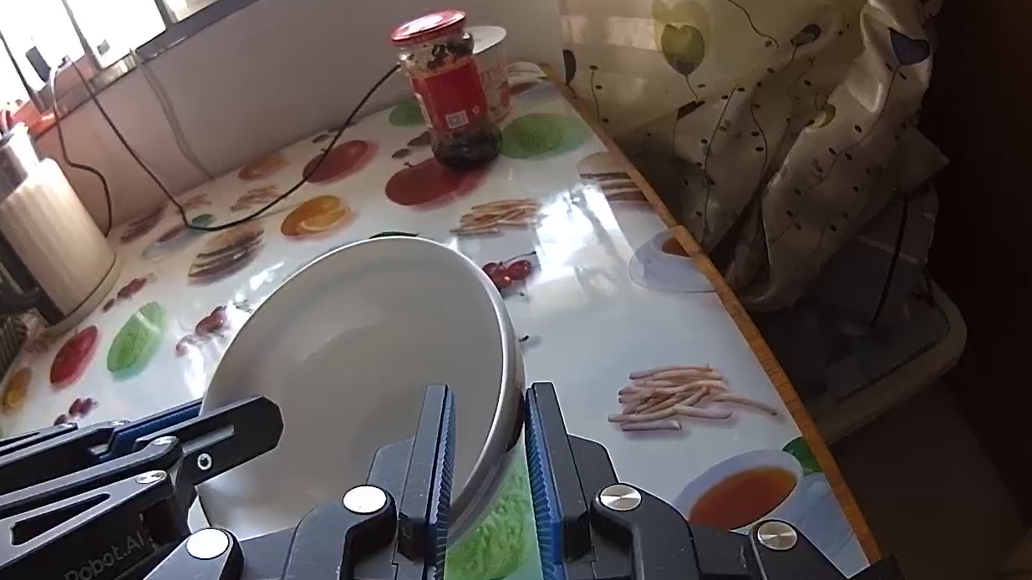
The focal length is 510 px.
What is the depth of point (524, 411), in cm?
11.4
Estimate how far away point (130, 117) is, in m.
0.581
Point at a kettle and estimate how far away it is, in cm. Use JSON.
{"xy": [44, 257], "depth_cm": 42.9}
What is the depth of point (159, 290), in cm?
46.5
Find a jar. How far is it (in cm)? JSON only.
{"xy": [434, 46], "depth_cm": 38.6}
